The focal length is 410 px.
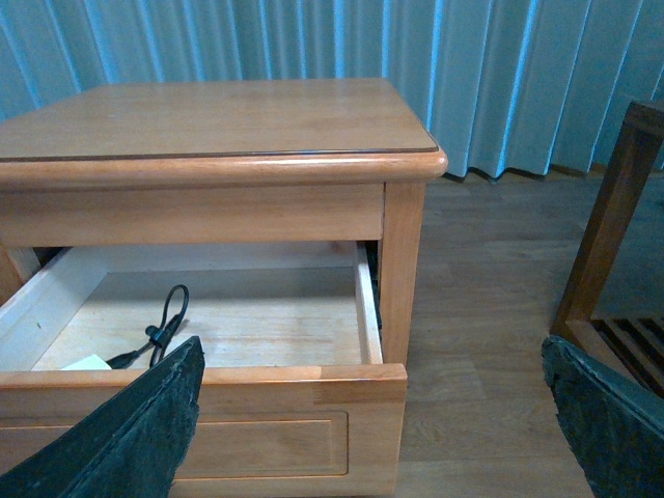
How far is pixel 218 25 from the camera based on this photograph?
1277 millimetres

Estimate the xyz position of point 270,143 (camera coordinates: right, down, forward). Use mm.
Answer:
(-58, -102, 382)

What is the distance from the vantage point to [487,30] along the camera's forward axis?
1.436 meters

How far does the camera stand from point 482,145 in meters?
1.668

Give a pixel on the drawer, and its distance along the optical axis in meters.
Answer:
(259,379), 0.271 meters

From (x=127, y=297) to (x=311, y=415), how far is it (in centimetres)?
33.8

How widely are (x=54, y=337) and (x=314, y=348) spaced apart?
29.1cm

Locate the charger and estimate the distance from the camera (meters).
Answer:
(165, 328), 0.456 meters

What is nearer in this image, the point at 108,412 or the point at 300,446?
the point at 108,412

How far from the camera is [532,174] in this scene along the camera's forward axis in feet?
5.589

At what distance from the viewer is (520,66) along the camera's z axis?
147.9 cm

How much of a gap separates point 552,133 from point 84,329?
1676mm

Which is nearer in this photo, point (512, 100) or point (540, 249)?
point (540, 249)

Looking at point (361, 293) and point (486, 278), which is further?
point (486, 278)

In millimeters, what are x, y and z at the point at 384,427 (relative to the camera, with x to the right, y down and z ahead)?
(37, 124, 294)

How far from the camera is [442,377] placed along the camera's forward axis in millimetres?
791

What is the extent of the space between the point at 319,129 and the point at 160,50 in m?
1.150

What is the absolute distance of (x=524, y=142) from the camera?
1635 mm

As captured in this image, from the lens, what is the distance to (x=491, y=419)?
70.9 cm
